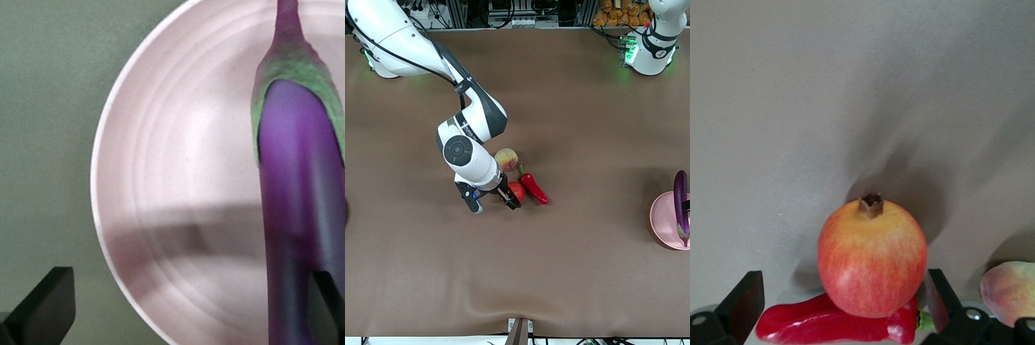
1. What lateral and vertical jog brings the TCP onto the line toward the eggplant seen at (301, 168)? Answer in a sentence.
Move 4.1 cm right and 5.5 cm up.
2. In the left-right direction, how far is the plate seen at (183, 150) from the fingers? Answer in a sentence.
My estimate is 0.6 cm left.
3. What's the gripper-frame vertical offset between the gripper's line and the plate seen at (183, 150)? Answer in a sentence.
That's 5.6 cm up, gripper frame.
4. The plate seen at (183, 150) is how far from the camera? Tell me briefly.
Approximately 19.3 cm.
